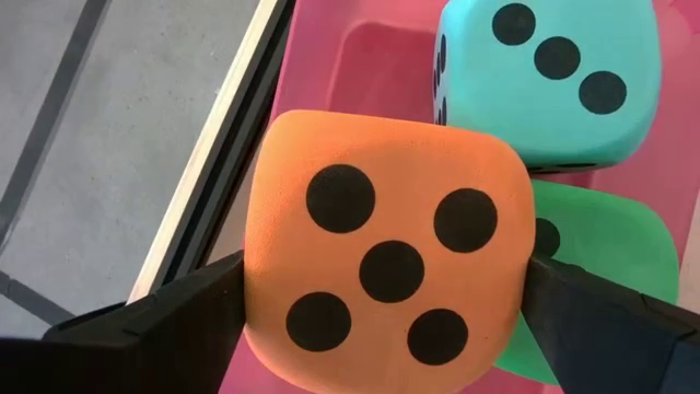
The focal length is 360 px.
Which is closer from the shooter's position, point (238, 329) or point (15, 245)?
point (238, 329)

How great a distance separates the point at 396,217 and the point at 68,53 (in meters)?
1.59

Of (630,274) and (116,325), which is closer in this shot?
(116,325)

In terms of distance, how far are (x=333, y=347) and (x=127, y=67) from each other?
4.609 ft

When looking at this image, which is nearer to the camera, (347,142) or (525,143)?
(347,142)

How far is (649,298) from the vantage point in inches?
2.84

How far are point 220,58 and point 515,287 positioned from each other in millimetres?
1226

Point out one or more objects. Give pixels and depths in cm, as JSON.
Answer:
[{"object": "green die", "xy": [613, 246], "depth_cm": 12.1}]

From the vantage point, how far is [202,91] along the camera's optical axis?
3.699 ft

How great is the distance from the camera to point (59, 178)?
1196mm

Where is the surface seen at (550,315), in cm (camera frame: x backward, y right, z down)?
(-8.8, 5.0, 2.9)

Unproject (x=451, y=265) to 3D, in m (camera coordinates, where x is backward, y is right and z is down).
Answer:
(-0.093, 0.026, 0.017)

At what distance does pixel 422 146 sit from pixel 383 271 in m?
0.03

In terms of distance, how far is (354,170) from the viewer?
0.299 ft

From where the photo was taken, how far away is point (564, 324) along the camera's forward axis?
83 millimetres

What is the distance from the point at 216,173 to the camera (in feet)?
0.75

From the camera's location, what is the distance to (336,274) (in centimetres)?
9.2

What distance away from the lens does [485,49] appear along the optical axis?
11.4 cm
